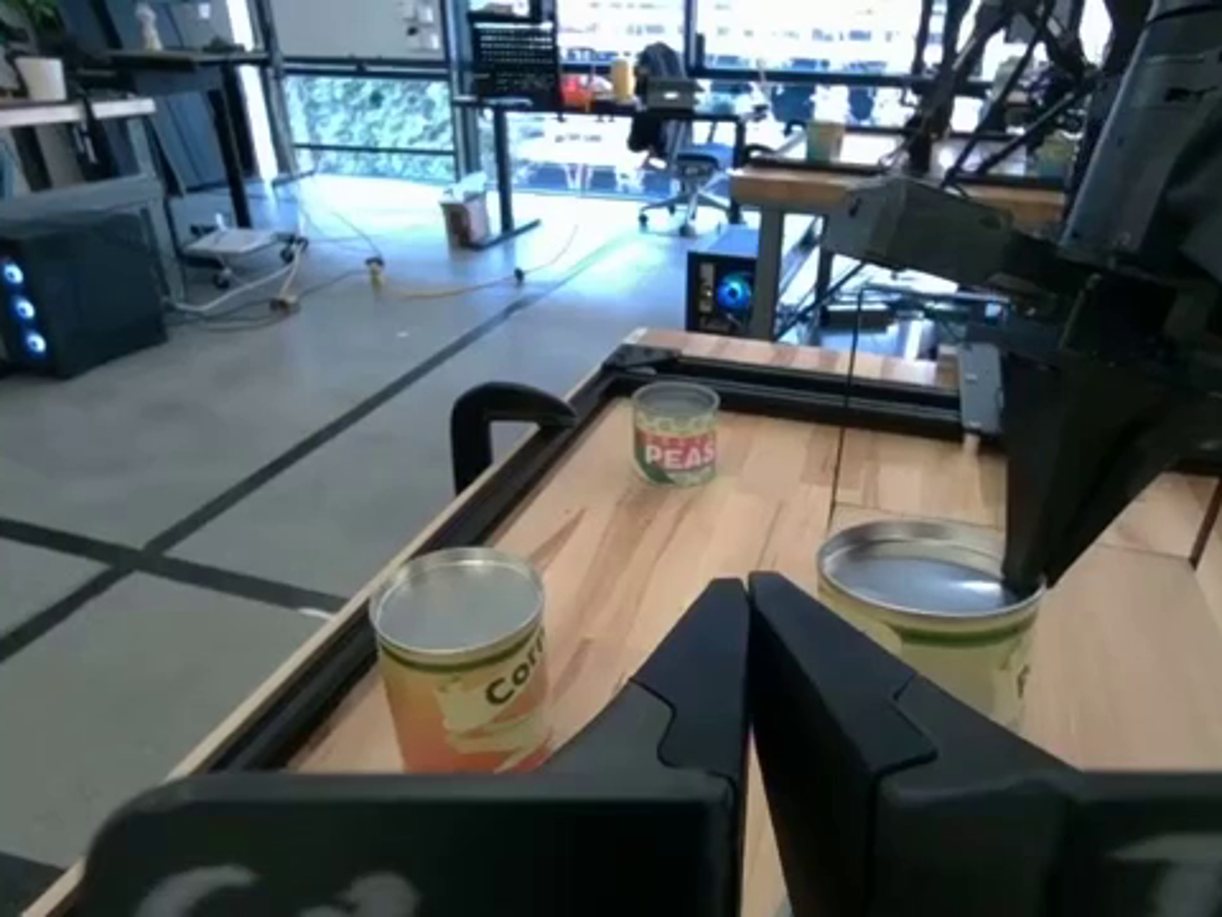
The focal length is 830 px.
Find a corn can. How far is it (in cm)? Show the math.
Pixel: (467, 655)
Edges: (381, 667), (546, 654)
Size in pixels = sqrt((546 - 381)^2 + (667 - 654)^2) = 166 px
True size ≈ 6.5 cm
Depth = focal length * true size / size in pixels = 830 * 6.5 / 166 = 32.5 cm
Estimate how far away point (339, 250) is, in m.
4.30
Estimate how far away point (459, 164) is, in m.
4.81
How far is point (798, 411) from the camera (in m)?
0.72
